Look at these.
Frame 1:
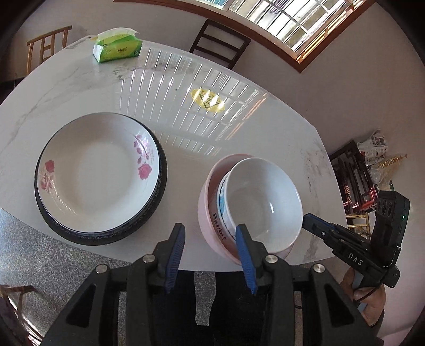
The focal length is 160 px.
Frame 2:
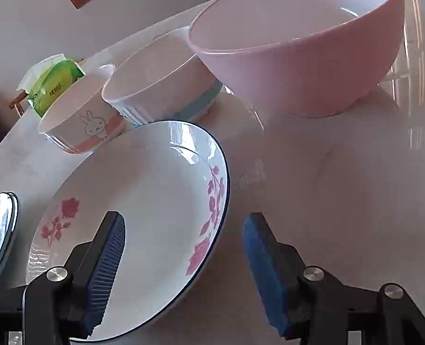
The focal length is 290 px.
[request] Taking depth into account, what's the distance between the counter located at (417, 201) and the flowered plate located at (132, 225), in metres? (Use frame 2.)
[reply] They're about 0.186m apart.
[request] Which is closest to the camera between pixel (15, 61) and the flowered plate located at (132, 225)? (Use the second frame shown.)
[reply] The flowered plate located at (132, 225), by the look of it.
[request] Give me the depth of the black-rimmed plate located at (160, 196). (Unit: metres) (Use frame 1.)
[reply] Somewhere near 0.195m.
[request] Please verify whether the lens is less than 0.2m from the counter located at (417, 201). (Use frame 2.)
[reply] Yes
